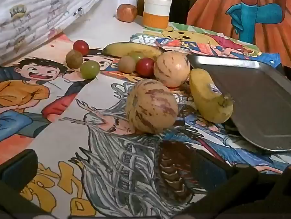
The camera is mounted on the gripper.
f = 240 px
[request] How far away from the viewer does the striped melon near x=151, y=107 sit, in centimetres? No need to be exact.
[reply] 21
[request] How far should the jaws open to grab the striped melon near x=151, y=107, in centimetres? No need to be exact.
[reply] 5
